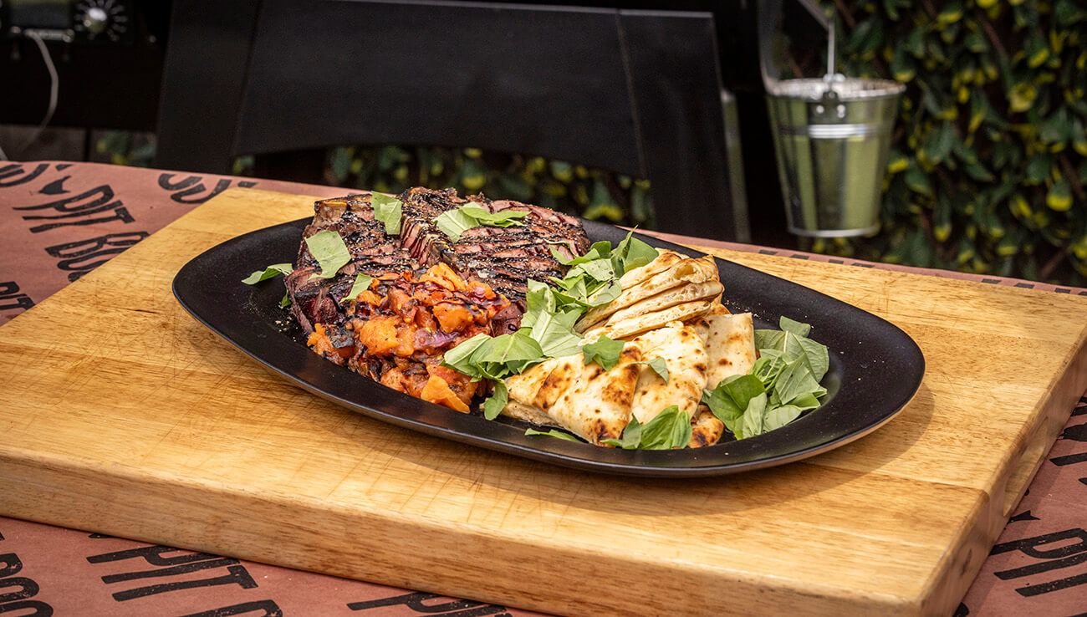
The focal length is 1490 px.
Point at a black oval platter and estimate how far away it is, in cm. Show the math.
Pixel: (830, 425)
Opposite edges: (184, 307), (912, 393)
Size in the image = √((912 - 184)² + (393 - 307)²) = 733 px
Actual size ≈ 34.0 cm
Depth = focal length · actual size / size in the image = 1490 · 34.0 / 733 = 69.1 cm
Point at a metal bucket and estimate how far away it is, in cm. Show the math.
Pixel: (832, 151)
Opposite edges: (829, 236), (836, 75)
Size in the image = √((836 - 829)² + (236 - 75)²) = 161 px
Actual size ≈ 14.1 cm
Depth = focal length · actual size / size in the image = 1490 · 14.1 / 161 = 130.5 cm
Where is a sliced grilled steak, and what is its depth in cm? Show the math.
Pixel: (431, 247)
Opposite edges: (299, 258), (588, 242)
Size in the image = √((588 - 299)² + (258 - 242)²) = 289 px
Actual size ≈ 15.0 cm
Depth = focal length · actual size / size in the image = 1490 · 15.0 / 289 = 77.3 cm
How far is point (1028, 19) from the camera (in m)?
1.42
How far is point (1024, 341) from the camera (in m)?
0.76
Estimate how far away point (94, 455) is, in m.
0.65
